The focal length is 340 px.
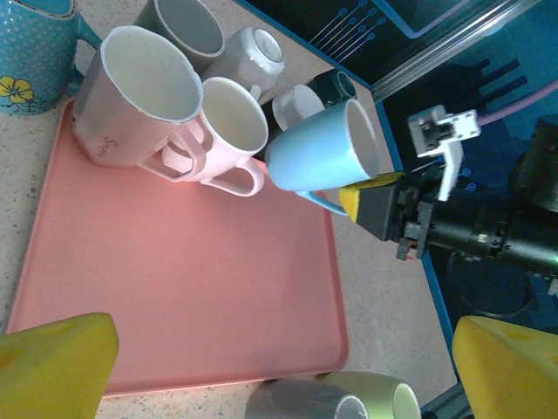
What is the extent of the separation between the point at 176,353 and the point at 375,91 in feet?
2.797

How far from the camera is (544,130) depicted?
0.244 meters

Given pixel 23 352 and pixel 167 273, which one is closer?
pixel 23 352

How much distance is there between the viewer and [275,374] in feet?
1.230

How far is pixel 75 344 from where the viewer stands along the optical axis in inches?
3.02

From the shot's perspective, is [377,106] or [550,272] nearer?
[550,272]

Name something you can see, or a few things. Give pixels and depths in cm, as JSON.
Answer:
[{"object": "blue mug", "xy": [318, 158], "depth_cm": 32.3}, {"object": "pink tray", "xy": [174, 297], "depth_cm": 32.6}]

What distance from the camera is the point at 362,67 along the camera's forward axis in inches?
34.25

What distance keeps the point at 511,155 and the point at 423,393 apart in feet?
1.666

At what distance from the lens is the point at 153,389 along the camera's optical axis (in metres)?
0.279

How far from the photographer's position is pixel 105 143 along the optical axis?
0.276 metres

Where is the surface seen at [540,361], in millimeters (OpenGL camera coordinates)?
(51, -30, -65)

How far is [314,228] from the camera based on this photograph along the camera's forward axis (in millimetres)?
516

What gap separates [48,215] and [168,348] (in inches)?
6.04

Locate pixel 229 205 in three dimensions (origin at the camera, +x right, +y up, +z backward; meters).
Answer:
(-0.060, 0.004, -0.415)

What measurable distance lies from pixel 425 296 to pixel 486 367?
26.76 inches

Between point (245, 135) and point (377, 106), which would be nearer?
point (245, 135)

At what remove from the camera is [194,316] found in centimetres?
33.4
